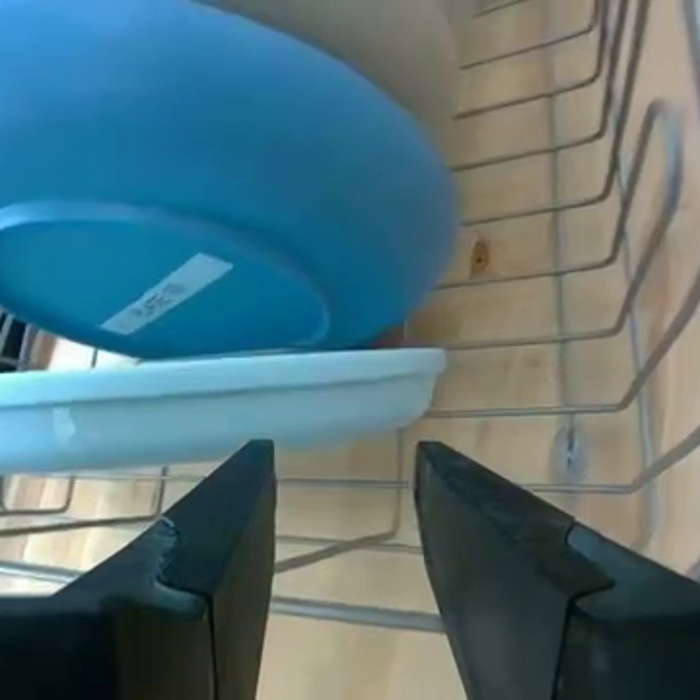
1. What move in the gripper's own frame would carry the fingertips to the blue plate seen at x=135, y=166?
Move 47 mm left, 47 mm up and 57 mm forward.
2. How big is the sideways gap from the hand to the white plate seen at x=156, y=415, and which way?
It's 38 mm left.
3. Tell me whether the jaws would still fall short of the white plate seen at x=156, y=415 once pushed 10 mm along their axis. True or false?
true
